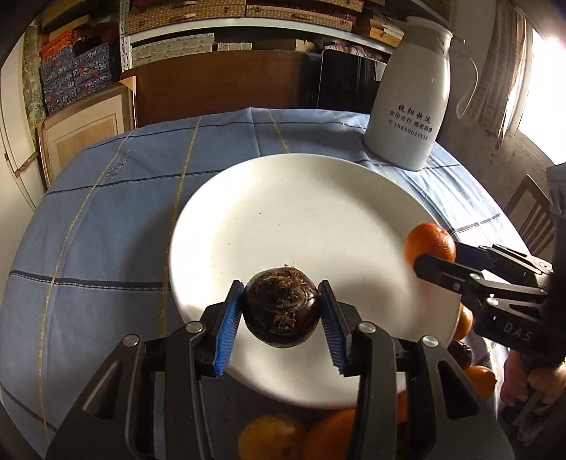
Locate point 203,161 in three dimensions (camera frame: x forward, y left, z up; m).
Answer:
(0.290, 0.110, 0.104)

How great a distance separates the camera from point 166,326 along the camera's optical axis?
139 mm

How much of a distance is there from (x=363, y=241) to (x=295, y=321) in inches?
5.44

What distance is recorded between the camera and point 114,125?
681 millimetres

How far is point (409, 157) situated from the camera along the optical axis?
0.325 meters

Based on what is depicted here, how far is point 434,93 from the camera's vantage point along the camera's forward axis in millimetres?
236

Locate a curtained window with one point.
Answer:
[541,81]

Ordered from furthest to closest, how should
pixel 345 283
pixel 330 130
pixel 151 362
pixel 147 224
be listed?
pixel 330 130
pixel 147 224
pixel 345 283
pixel 151 362

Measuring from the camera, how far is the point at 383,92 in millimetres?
291

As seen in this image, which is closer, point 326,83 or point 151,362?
point 151,362

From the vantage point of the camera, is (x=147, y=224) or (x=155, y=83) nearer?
(x=147, y=224)

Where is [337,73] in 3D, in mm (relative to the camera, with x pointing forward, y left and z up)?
(806, -274, 763)

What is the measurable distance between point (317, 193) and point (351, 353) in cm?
20.2

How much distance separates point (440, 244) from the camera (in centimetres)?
12.8

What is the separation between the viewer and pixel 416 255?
139mm

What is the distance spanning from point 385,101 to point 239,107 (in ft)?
2.615

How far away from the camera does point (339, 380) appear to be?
107mm

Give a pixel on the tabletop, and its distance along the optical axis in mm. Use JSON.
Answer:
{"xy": [105, 230], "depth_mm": 190}

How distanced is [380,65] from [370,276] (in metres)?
1.189

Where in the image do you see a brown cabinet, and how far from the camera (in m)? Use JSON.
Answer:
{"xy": [226, 84], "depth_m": 0.804}
